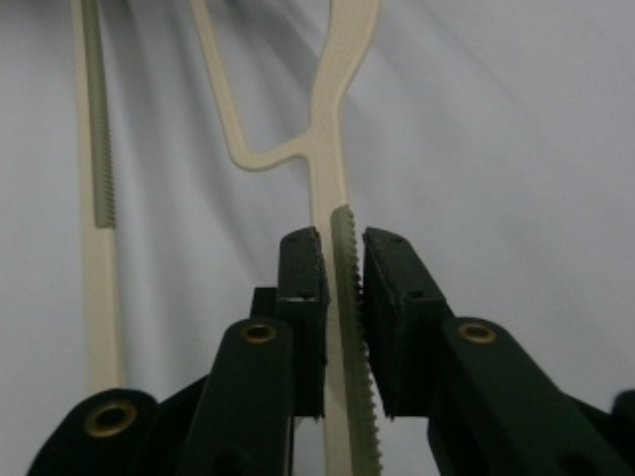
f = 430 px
Do you think the point at (159, 201) or the point at (503, 356) is closer to the camera?
The point at (503, 356) is nearer the lens.
Compute the depth of the point at (181, 165) in camera coordinates.
18.1 centimetres, roughly.
How far off is the point at (66, 70) from whoever took this picture?
About 19.9 centimetres.
Tell me how far into the scene the point at (167, 165) sits, measured from the camera.
Maybe 18.1 centimetres.
camera to the point at (151, 233) distance pls
Looks like 16.7 centimetres.
